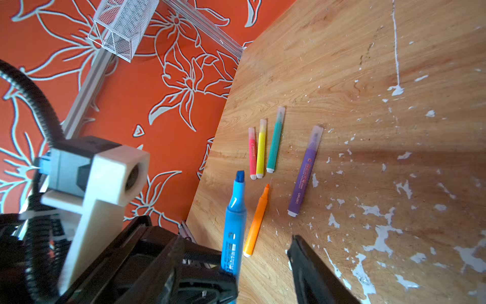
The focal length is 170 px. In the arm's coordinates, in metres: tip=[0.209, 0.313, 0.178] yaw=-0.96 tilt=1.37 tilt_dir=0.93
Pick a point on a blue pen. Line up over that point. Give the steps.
Blue pen: pixel (235, 221)
Going straight down, the gripper lands at: (378, 269)
Gap right in the image ~ -0.012 m
Gap up in the image ~ 0.017 m
Image right, in the arm's axes = (cos(yaw), sin(yaw)) = (cos(-0.96), sin(-0.96)) = (0.574, -0.819)
Image up, in the arm's axes = (-sin(yaw), cos(yaw)) = (0.819, 0.574)
Move = gap right * image right + gap up * image up = -0.012 * (0.574, -0.819) + 0.017 * (0.819, 0.574) = (0.007, 0.020) m
Target = tip + move = (0.209, 0.313) + (0.007, 0.020) = (0.216, 0.333) m
Length of the move = sqrt(0.007**2 + 0.020**2) = 0.021 m
Lined up already (within 0.02 m)? 0.021 >= 0.02, so no
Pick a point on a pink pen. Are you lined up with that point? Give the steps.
Pink pen: pixel (252, 148)
Going straight down, the gripper lands at: (378, 269)
Gap right in the image ~ -0.144 m
Gap up in the image ~ 0.240 m
Image right, in the arm's axes = (cos(yaw), sin(yaw)) = (cos(-0.96), sin(-0.96)) = (0.574, -0.819)
Image up, in the arm's axes = (-sin(yaw), cos(yaw)) = (0.819, 0.574)
Move = gap right * image right + gap up * image up = -0.144 * (0.574, -0.819) + 0.240 * (0.819, 0.574) = (0.114, 0.256) m
Target = tip + move = (0.209, 0.313) + (0.114, 0.256) = (0.323, 0.569) m
Length of the move = sqrt(0.114**2 + 0.256**2) = 0.280 m
Lined up (within 0.02 m)? 0.280 >= 0.02, so no
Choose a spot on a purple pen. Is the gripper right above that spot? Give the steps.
Purple pen: pixel (309, 156)
Going straight down, the gripper lands at: (378, 269)
Gap right in the image ~ -0.020 m
Gap up in the image ~ 0.136 m
Image right, in the arm's axes = (cos(yaw), sin(yaw)) = (cos(-0.96), sin(-0.96)) = (0.574, -0.819)
Image up, in the arm's axes = (-sin(yaw), cos(yaw)) = (0.819, 0.574)
Move = gap right * image right + gap up * image up = -0.020 * (0.574, -0.819) + 0.136 * (0.819, 0.574) = (0.100, 0.094) m
Target = tip + move = (0.209, 0.313) + (0.100, 0.094) = (0.309, 0.407) m
Length of the move = sqrt(0.100**2 + 0.094**2) = 0.137 m
Lined up (within 0.02 m)? 0.137 >= 0.02, so no
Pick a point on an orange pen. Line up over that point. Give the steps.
Orange pen: pixel (264, 198)
Going straight down, the gripper lands at: (378, 269)
Gap right in the image ~ -0.130 m
Gap up in the image ~ 0.116 m
Image right, in the arm's axes = (cos(yaw), sin(yaw)) = (cos(-0.96), sin(-0.96)) = (0.574, -0.819)
Image up, in the arm's axes = (-sin(yaw), cos(yaw)) = (0.819, 0.574)
Move = gap right * image right + gap up * image up = -0.130 * (0.574, -0.819) + 0.116 * (0.819, 0.574) = (0.020, 0.173) m
Target = tip + move = (0.209, 0.313) + (0.020, 0.173) = (0.229, 0.486) m
Length of the move = sqrt(0.020**2 + 0.173**2) = 0.174 m
Lined up already (within 0.02 m)? 0.174 >= 0.02, so no
